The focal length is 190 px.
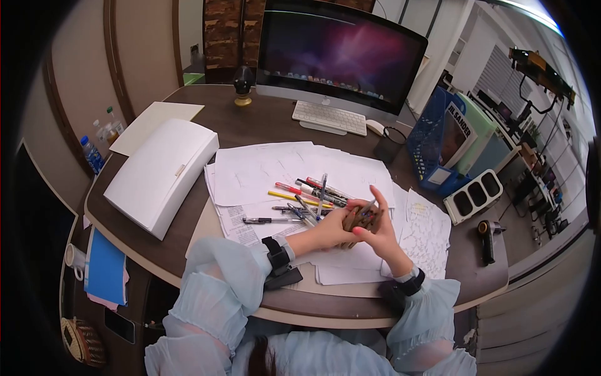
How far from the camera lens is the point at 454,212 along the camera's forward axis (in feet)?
1.677

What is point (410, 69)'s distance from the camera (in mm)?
491

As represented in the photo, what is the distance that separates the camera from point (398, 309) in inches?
12.49

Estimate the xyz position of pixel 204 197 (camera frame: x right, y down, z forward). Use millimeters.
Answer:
(-255, 29, 421)

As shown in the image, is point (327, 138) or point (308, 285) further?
point (327, 138)

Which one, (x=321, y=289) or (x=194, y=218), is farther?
(x=194, y=218)

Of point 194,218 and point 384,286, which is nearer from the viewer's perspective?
point 384,286

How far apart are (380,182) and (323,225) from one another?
0.871ft

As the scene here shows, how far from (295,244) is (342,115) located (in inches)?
21.59

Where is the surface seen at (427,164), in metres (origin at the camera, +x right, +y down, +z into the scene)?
(0.405, -0.071, 0.559)

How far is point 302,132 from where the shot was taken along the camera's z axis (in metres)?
0.626

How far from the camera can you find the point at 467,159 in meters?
0.459

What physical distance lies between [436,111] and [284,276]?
672mm

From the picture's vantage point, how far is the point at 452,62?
2.666 m

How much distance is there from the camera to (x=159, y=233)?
318mm

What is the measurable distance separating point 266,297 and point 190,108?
2.205 feet

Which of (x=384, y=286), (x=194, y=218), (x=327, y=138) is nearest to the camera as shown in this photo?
(x=384, y=286)

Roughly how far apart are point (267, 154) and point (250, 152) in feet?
0.163

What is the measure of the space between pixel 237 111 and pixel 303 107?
252mm

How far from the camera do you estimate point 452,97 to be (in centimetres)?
50.7

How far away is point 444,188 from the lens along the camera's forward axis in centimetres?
54.8

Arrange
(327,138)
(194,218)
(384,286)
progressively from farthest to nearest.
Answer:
(327,138)
(194,218)
(384,286)

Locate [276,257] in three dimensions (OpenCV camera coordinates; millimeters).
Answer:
(-55, 125, 315)
